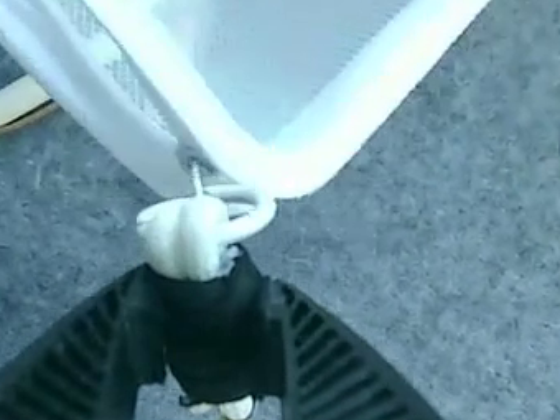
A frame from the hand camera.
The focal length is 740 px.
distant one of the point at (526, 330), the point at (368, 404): point at (526, 330)
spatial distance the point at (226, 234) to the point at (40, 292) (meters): 0.15
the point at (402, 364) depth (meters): 0.27
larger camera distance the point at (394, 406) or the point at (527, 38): point at (527, 38)
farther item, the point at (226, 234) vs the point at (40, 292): point at (40, 292)
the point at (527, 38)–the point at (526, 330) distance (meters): 0.11
